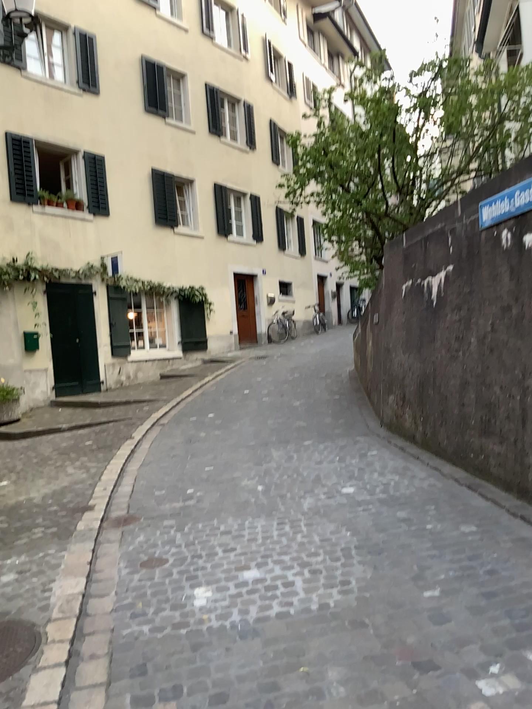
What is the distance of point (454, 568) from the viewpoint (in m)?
3.15

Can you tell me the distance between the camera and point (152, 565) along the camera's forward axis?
3561 mm

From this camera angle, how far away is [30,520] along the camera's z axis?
14.6 ft

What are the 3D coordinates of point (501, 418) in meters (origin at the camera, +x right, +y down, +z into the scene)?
(1.72, 0.48, 4.33)

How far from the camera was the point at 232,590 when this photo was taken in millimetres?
3129

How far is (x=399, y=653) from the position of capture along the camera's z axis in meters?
2.42

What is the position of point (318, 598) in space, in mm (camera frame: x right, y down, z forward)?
(257, 1226, 2947)

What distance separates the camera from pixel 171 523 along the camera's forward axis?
4.25m

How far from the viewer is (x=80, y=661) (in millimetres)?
2590

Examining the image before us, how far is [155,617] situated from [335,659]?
97cm

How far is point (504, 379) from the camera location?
4320mm

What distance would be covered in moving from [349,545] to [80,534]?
1901mm

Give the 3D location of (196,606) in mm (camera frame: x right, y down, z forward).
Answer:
(-356, 1285, 2988)

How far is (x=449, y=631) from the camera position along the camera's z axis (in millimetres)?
2543
